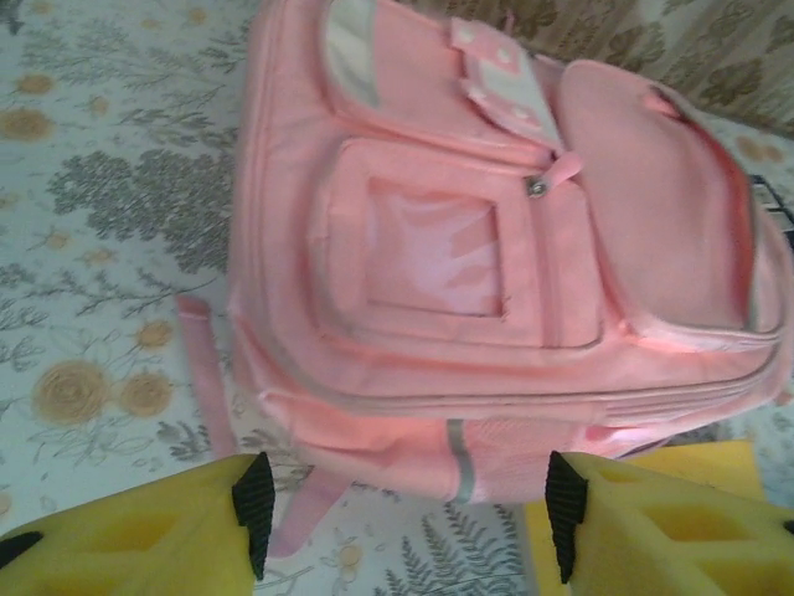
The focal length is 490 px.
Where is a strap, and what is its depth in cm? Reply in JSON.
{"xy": [324, 487], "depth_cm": 30.4}
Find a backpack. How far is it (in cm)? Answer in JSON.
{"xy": [505, 260], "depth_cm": 25.8}
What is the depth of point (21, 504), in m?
0.260
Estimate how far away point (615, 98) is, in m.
0.357
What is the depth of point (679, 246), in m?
0.310
